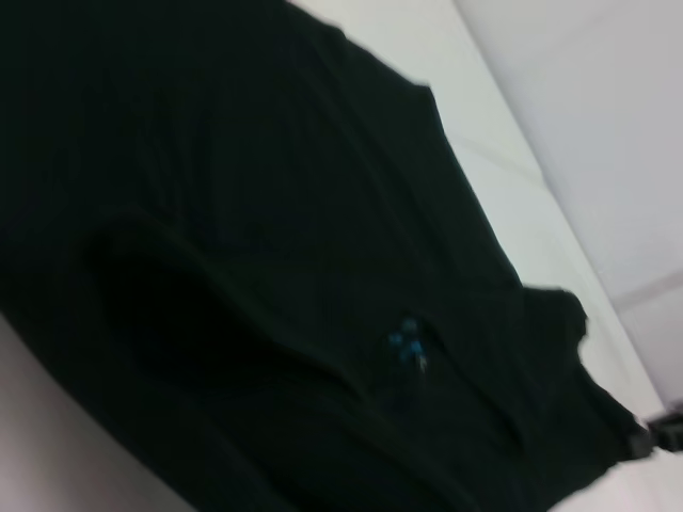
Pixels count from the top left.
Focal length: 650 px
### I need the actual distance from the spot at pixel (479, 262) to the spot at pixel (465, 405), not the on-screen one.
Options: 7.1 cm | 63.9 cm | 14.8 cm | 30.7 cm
14.8 cm

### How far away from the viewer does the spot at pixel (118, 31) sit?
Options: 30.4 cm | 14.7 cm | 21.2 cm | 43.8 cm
30.4 cm

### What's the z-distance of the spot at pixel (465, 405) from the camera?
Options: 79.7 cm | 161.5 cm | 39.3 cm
39.3 cm

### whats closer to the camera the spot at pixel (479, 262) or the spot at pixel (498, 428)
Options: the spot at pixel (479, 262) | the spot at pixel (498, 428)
the spot at pixel (498, 428)

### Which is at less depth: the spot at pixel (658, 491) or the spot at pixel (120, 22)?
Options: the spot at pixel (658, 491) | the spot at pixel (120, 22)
the spot at pixel (120, 22)

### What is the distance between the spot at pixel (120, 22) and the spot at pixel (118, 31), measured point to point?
0.6 cm

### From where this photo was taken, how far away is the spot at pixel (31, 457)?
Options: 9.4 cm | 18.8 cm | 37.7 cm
18.8 cm

